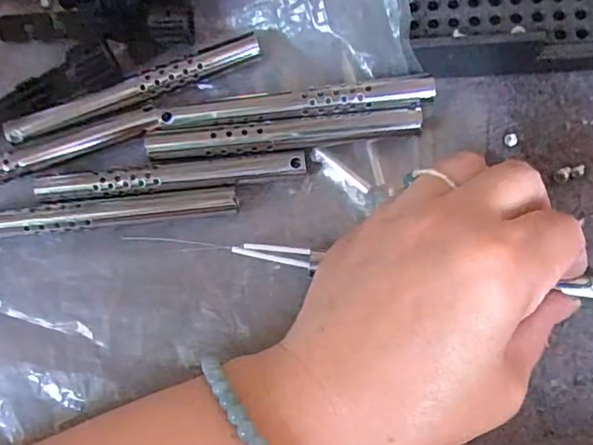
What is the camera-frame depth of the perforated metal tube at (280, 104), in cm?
20.4
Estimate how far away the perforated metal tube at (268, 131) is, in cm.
20.5
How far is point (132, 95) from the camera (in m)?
0.206
